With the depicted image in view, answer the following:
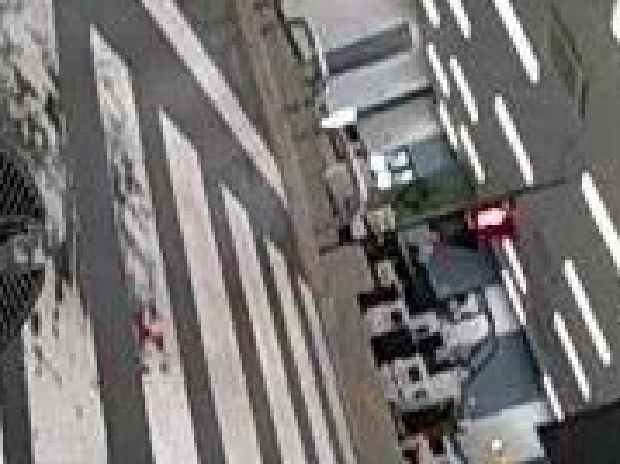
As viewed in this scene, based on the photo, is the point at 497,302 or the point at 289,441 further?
the point at 497,302

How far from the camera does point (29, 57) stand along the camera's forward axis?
2.606 m

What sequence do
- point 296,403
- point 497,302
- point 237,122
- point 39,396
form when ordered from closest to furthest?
point 39,396 → point 296,403 → point 237,122 → point 497,302

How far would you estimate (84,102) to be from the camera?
2988 mm

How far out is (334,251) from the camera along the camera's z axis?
730.4cm

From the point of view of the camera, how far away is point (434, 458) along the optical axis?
893.5 centimetres

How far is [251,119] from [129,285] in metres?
4.418

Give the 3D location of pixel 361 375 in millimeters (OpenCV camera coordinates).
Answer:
(505, 1430, 7484)

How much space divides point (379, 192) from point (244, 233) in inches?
156.62

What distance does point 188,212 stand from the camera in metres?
3.909

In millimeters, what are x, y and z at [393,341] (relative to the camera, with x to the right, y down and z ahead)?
(1046, 1396, 9639)

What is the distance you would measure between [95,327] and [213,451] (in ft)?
3.138

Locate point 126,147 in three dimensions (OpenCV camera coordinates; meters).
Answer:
(-0.809, -0.372, 3.278)

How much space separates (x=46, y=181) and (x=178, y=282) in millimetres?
1074

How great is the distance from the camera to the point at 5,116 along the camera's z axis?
90.14 inches

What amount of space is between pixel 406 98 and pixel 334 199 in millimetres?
1408

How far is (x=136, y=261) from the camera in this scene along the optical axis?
2.955 meters

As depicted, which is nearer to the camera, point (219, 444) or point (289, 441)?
point (219, 444)

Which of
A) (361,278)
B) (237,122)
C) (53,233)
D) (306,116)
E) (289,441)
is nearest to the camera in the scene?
(53,233)

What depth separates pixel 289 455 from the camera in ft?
13.859

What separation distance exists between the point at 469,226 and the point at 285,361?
280.9cm

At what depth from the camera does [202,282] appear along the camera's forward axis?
3.735 metres

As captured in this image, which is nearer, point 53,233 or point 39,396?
point 39,396
